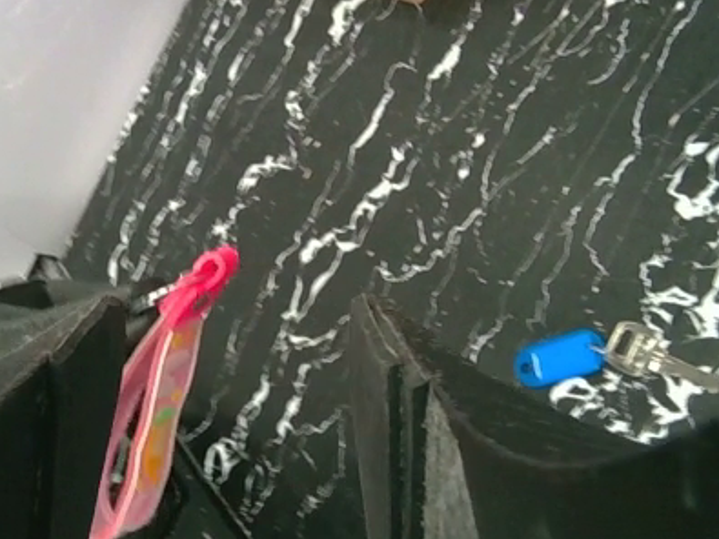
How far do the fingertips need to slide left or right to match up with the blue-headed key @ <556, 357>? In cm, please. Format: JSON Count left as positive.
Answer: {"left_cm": -15.3}
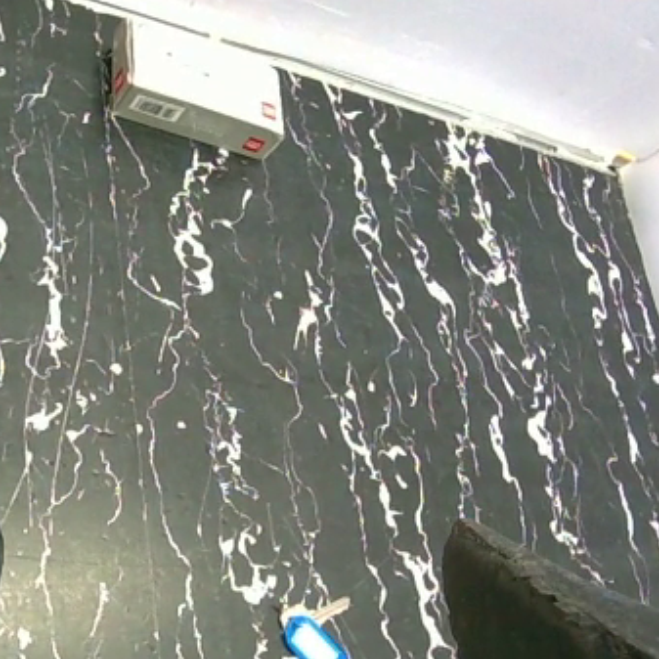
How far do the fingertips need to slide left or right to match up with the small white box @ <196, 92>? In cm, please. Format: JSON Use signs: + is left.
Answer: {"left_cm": 2.0}
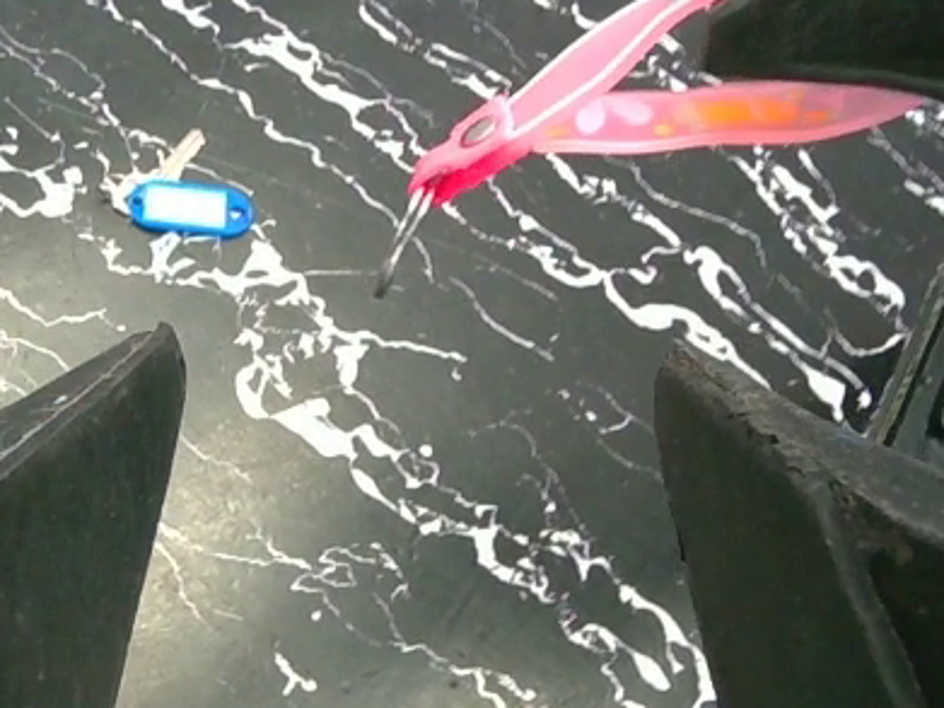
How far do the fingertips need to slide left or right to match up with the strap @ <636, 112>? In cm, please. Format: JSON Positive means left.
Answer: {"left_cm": -3.8}
